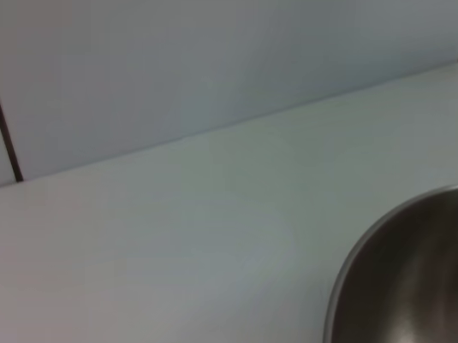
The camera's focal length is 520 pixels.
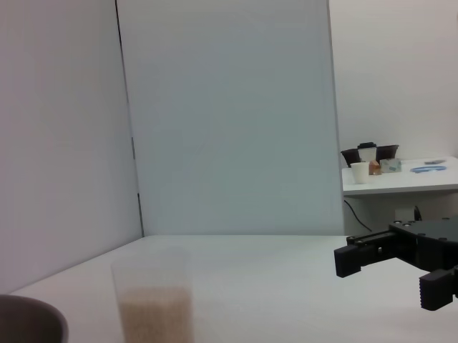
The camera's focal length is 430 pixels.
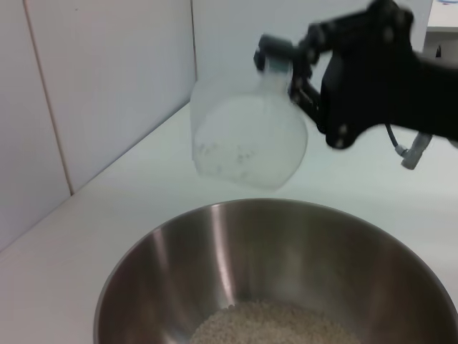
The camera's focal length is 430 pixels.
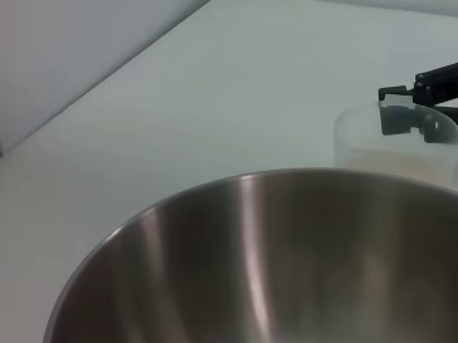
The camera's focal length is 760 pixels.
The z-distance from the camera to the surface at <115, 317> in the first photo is 287 mm.
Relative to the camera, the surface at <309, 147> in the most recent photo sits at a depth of 570 mm.
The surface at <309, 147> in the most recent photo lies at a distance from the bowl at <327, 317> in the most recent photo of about 206 mm.
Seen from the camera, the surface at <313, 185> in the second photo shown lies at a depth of 734 mm.
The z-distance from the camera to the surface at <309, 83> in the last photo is 658 mm.
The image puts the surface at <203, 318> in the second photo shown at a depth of 436 mm.
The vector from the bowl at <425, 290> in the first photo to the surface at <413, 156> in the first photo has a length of 134 mm.
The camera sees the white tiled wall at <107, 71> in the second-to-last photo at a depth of 577 mm.
